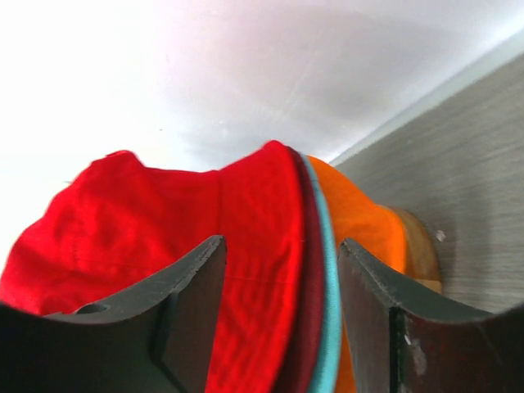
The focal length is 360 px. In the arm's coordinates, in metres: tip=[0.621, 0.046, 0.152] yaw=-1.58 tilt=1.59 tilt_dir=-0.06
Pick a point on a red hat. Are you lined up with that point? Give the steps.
Red hat: pixel (135, 213)
Going straight down, the gripper lands at: (516, 295)
Offset right in the image ≈ -0.047 m
Offset up in the image ≈ 0.036 m
Image right, in the arm's axes = (cos(yaw), sin(yaw)) = (cos(-1.58), sin(-1.58)) = (-0.009, -1.000)
Image up, in the arm's axes = (-sin(yaw), cos(yaw)) = (1.000, -0.009)
Move = offset right × image right + offset up × image up = -0.047 × (-0.009, -1.000) + 0.036 × (1.000, -0.009) = (0.036, 0.047) m
New position = tip + move = (0.621, 0.046) + (0.036, 0.047) = (0.657, 0.093) m
Length of the move = √(0.036² + 0.047²) = 0.059 m
Lined up (within 0.02 m)? 0.059 ≥ 0.02, so no
